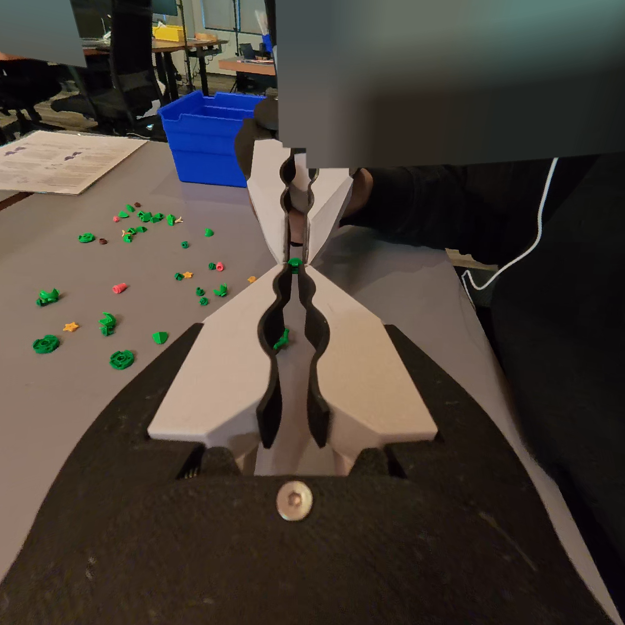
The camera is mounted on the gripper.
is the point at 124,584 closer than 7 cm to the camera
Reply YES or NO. YES
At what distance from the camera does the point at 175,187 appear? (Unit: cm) 46.0 cm or so.
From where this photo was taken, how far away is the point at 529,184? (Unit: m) That's 0.315 m.
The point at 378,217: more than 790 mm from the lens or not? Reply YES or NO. NO
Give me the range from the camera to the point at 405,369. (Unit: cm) I'd estimate 8.2 cm.
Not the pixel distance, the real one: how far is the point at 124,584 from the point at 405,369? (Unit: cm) Looks like 6.8 cm.
